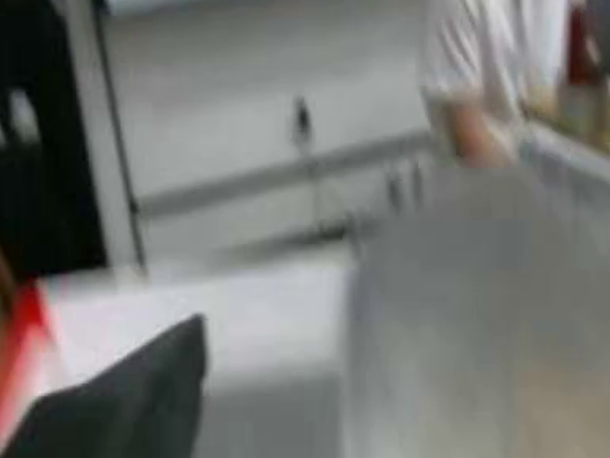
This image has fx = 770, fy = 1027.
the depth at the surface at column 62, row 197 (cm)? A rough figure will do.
Approximately 255 centimeters.
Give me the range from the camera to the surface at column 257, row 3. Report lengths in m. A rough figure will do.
2.55 meters.
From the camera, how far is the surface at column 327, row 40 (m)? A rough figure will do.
The camera is 2.65 meters from the surface at column 327, row 40.
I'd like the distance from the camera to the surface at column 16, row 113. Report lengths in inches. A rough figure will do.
About 96 inches.
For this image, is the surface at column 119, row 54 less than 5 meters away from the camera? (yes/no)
Yes
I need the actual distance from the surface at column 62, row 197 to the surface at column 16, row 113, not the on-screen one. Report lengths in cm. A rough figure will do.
It comes to 24 centimeters.
